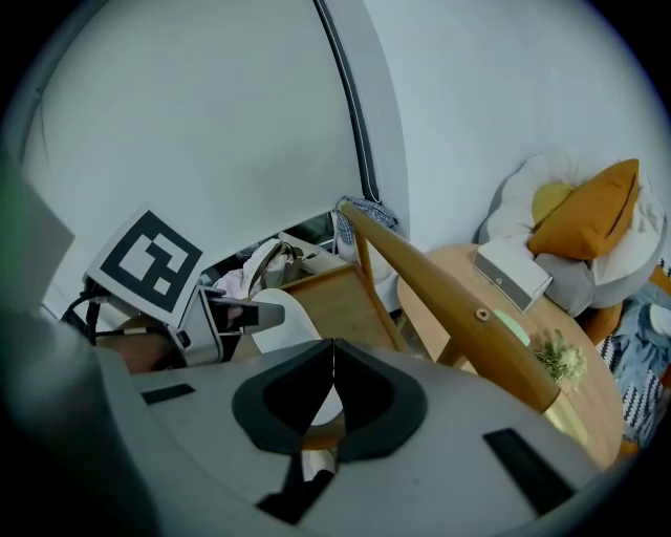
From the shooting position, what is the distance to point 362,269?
0.317 meters

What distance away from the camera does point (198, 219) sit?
53.4cm

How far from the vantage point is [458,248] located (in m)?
0.572

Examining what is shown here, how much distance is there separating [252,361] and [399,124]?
0.549 meters

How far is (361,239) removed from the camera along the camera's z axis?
27.8 cm

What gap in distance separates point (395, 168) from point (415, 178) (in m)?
0.078

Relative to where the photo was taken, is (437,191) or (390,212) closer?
(437,191)

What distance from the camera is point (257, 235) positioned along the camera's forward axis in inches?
26.65

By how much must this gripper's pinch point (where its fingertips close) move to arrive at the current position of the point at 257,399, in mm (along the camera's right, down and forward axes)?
(-23, -3, -62)

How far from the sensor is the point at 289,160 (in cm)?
54.5

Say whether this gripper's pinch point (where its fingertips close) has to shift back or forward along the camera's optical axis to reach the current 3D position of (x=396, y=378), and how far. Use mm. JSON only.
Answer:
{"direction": "back", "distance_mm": 48}

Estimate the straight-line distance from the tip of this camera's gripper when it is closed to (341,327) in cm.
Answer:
14.1

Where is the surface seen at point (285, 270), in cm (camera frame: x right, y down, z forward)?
(-17.6, 1.7, 52.1)

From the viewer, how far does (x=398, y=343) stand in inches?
7.20

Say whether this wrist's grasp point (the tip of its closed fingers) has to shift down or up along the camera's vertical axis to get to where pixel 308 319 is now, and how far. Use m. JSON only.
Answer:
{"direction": "down", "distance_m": 0.032}

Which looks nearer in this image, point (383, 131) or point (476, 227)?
point (383, 131)

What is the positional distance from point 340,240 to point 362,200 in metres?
0.213

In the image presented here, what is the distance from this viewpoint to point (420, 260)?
11.2 cm

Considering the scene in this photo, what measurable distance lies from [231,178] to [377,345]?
28.15 inches

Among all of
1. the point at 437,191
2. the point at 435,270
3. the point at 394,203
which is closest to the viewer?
the point at 435,270

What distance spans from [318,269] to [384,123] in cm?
51.8

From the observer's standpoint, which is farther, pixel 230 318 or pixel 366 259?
pixel 366 259

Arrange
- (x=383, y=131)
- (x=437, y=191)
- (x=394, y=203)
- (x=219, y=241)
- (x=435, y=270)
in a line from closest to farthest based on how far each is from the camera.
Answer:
(x=435, y=270)
(x=383, y=131)
(x=437, y=191)
(x=394, y=203)
(x=219, y=241)

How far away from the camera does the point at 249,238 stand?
2.199 ft

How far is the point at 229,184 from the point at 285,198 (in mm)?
240

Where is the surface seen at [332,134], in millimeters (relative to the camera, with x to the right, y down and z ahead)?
(-18, -523, 529)

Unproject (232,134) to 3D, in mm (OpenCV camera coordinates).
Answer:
(-382, -473, 412)
